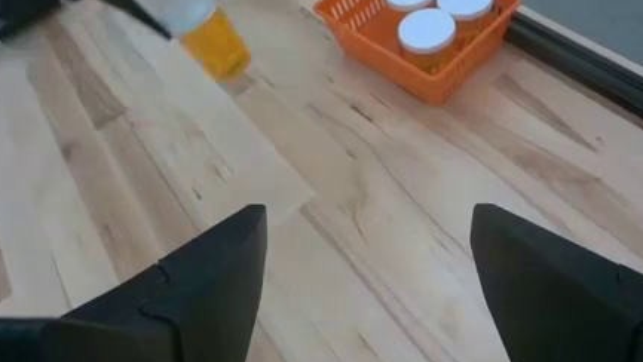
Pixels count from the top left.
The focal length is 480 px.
The fingertips would draw even with the basket at pixel 397,66 after a forward move of 31.0 centimeters.
Relative to the jaws, the side-to-side position of the basket at pixel 397,66 is 5.1 centimeters to the right.
